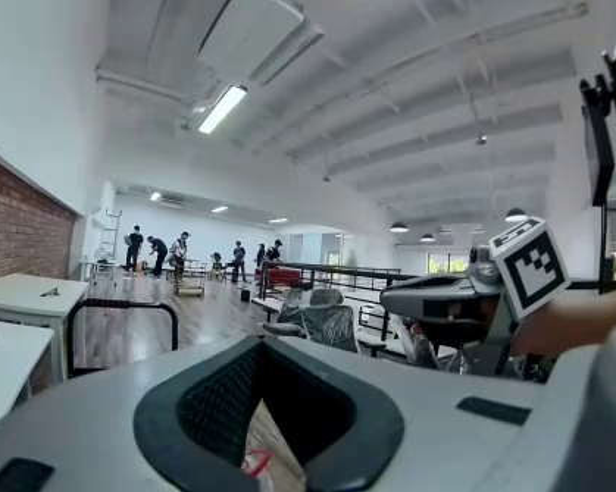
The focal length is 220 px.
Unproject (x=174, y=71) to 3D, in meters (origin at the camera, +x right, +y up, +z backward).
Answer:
(-1.527, 2.170, -1.916)

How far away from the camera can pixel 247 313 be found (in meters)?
3.877

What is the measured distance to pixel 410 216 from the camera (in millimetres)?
6298

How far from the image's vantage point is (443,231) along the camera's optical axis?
20.141 feet

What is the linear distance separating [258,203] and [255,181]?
1.579ft

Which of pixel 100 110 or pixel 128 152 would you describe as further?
pixel 128 152

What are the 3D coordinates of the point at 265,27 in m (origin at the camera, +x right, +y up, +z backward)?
(-0.218, 1.598, -1.179)

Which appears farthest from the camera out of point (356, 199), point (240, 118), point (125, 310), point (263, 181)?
point (356, 199)

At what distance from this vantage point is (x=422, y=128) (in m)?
3.893

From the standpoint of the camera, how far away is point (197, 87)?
226.6 centimetres

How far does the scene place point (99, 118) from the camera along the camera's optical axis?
5.846ft

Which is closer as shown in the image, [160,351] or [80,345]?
[80,345]

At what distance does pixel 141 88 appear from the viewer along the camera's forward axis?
1595 mm

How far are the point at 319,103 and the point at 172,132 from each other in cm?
264.5

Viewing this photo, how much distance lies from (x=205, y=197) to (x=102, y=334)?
2.823 metres

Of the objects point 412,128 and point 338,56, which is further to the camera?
point 412,128

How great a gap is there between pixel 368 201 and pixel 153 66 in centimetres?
644.2

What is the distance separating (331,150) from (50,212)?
4.618 metres

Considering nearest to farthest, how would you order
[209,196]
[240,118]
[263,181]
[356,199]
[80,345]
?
[80,345]
[240,118]
[209,196]
[263,181]
[356,199]

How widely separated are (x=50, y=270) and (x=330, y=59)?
4.116 meters

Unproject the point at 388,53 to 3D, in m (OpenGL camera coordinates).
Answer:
(1.060, 2.177, -2.080)

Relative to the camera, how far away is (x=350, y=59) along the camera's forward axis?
2.225 meters

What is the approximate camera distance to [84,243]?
2.290 m
